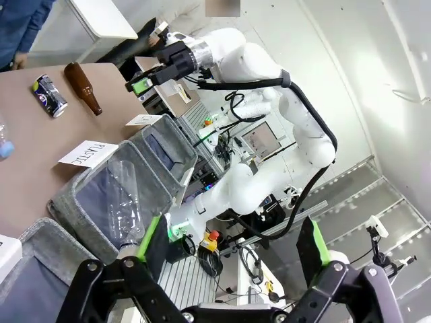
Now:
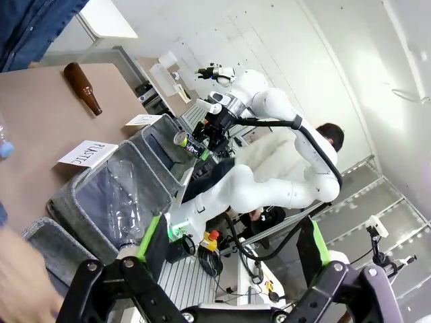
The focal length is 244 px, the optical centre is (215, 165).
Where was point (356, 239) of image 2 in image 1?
[356, 240]
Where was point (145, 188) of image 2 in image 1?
[146, 188]
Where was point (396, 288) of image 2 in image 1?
[396, 288]
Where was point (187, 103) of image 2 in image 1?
[187, 104]
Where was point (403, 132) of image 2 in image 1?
[403, 133]
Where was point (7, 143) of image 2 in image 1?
[7, 143]
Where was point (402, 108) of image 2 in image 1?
[402, 109]
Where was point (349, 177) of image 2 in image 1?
[350, 178]
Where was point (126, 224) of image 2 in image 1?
[127, 224]
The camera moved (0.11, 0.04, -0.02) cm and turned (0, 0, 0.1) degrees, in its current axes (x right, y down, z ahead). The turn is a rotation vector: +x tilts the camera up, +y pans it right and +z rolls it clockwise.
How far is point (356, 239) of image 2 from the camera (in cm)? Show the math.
Match in image 1: (356, 240)
Lens distortion: too large to triangulate
Depth by eye ≈ 262.1 cm
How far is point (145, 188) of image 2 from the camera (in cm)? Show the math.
Match in image 1: (146, 188)
Lens distortion: small
Without the rotation = (146, 188) rotated by (0, 0, -0.1) degrees = (146, 188)
Disparity in x = 146 - 145 = 1 px, too small to triangulate
Depth by eye ≈ 67.2 cm
